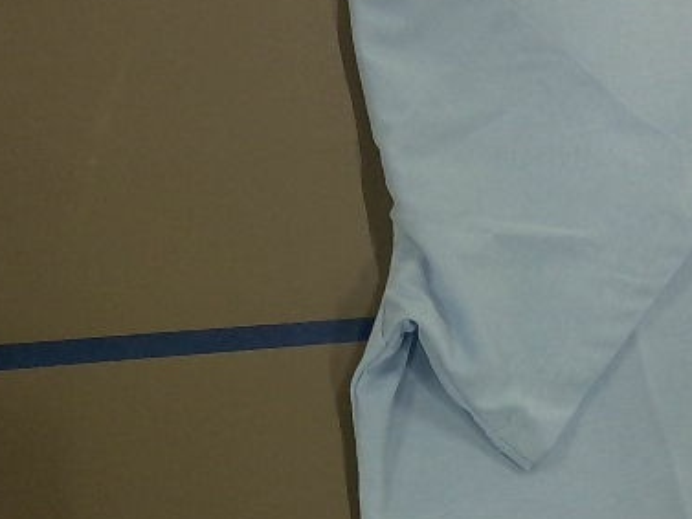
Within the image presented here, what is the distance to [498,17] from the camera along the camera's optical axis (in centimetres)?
42.8

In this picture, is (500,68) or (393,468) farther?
(500,68)

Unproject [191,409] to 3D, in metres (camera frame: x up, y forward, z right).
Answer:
(-0.058, 0.325, -0.060)

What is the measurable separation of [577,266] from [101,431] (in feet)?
0.706

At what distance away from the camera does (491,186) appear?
389 millimetres

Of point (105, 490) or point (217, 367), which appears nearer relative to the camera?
point (105, 490)

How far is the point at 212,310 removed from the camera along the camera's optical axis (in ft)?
1.121

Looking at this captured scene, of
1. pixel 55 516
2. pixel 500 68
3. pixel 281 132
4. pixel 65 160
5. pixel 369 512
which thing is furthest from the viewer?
pixel 500 68

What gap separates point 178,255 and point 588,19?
241 millimetres

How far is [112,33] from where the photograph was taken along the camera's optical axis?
380 mm

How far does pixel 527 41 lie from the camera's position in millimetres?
426

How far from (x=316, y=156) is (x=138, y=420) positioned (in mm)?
138

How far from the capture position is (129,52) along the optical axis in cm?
37.8

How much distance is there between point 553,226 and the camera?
0.389m

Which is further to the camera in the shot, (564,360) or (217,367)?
(564,360)

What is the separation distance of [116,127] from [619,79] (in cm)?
24.1

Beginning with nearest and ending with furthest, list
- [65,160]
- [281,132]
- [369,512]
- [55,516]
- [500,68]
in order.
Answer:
[55,516] → [369,512] → [65,160] → [281,132] → [500,68]

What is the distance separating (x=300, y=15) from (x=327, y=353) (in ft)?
0.532

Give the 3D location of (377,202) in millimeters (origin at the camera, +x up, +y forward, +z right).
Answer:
(25, 378, 14)

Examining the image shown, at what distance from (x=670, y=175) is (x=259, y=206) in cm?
19.8

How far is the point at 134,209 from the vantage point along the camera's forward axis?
351mm

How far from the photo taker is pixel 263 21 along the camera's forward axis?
0.399 m

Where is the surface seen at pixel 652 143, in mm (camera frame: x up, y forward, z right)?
(55, 418, 147)
